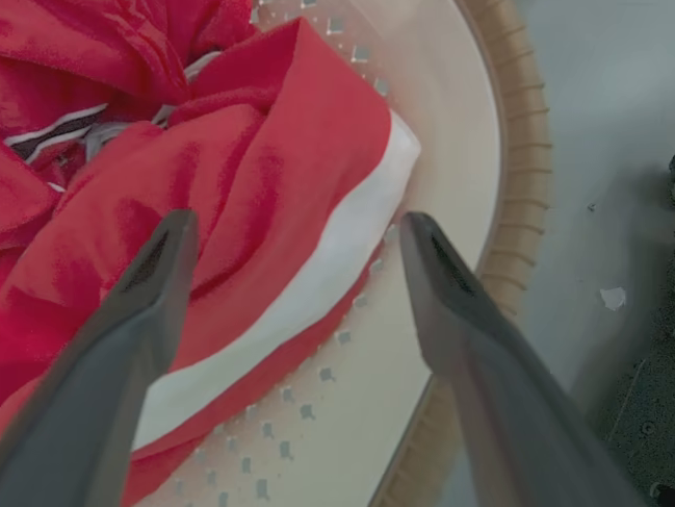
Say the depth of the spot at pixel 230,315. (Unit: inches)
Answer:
5.5 inches.
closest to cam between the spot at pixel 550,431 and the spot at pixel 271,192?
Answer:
The spot at pixel 550,431.
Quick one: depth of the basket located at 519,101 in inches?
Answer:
5.2 inches.
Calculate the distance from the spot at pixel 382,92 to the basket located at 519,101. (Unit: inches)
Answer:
2.0 inches.
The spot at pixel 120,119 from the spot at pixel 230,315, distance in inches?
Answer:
3.6 inches.
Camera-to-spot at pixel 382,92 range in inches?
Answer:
6.6 inches.
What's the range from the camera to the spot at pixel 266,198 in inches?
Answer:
5.2 inches.
